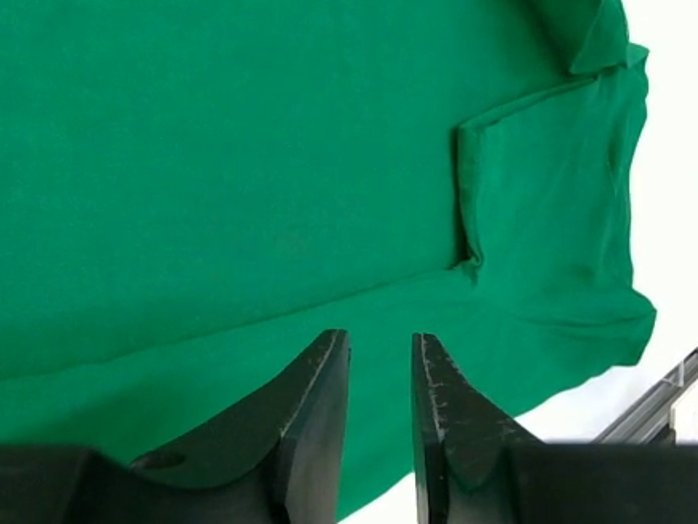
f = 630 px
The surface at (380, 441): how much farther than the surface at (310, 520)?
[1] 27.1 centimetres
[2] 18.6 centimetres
[2] 18.6 centimetres
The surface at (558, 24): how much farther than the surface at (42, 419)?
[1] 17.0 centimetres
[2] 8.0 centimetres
[1] 17.0 centimetres
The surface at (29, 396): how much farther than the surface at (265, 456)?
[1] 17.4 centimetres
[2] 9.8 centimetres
[2] 9.8 centimetres
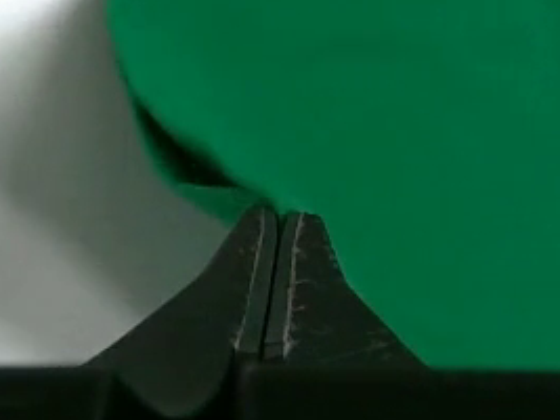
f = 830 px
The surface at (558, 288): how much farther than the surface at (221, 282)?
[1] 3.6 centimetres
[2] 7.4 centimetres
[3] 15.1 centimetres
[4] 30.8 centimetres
[4] 30.8 centimetres
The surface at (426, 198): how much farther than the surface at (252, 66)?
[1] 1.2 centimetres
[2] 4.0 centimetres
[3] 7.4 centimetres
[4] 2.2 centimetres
[3] 7.4 centimetres
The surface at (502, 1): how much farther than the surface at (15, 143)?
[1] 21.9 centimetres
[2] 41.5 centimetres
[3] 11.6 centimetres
[3] 11.6 centimetres
